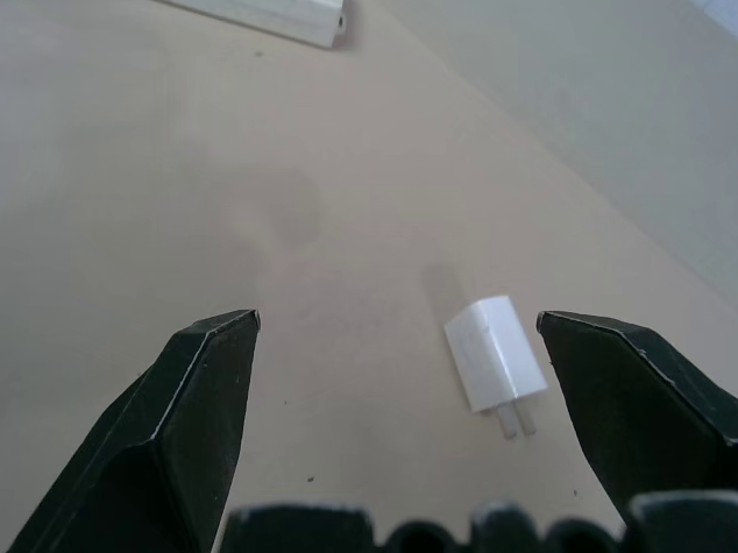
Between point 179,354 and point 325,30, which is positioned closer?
point 179,354

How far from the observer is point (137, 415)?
61 mm

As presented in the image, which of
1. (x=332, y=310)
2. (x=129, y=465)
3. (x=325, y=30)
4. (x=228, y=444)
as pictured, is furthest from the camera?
(x=325, y=30)

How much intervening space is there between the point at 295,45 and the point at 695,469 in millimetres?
307

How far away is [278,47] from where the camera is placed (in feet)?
0.952

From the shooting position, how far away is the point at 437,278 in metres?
0.254

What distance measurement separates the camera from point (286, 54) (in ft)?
0.952

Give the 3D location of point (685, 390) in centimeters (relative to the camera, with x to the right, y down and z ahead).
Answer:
(4.5, 1.6, 6.5)

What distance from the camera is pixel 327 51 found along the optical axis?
1.001ft

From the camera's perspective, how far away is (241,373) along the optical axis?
0.302 feet

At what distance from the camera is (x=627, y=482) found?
0.244 ft

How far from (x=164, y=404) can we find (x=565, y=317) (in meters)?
0.075

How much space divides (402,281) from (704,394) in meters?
0.183

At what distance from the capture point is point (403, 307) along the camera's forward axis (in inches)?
9.34

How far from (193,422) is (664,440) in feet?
0.225

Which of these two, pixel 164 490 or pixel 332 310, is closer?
pixel 164 490

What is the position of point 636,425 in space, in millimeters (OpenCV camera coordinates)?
(42, 23, 72)

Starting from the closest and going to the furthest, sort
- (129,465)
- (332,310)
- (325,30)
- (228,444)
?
1. (129,465)
2. (228,444)
3. (332,310)
4. (325,30)

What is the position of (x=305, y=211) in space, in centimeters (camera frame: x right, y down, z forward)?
(-3.3, -3.4, 24.1)

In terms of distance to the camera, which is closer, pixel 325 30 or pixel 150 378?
pixel 150 378

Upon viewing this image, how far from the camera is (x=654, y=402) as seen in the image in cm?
6.8

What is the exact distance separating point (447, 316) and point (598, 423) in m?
0.164

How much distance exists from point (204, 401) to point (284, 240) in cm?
16.4
